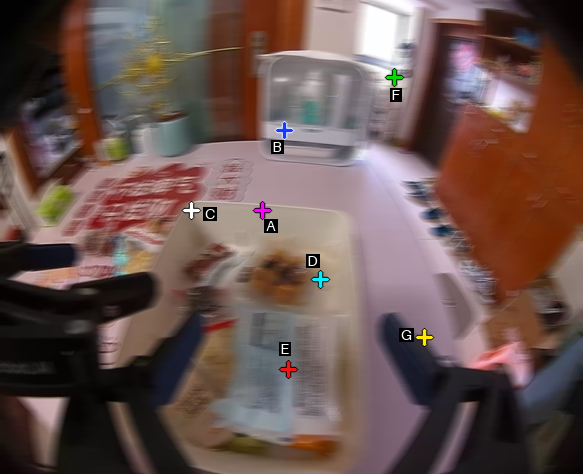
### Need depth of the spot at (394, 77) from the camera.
Estimated at 1979 mm.

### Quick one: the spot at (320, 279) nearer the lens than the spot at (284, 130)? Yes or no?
yes

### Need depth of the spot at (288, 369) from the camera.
Its depth is about 191 mm.

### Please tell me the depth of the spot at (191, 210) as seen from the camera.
About 300 mm from the camera.

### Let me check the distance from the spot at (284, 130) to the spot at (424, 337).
I'd say 504 mm.

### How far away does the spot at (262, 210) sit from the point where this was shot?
301 mm.

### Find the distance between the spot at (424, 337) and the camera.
I'd say 265 mm.

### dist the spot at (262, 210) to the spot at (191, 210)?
It's about 107 mm.

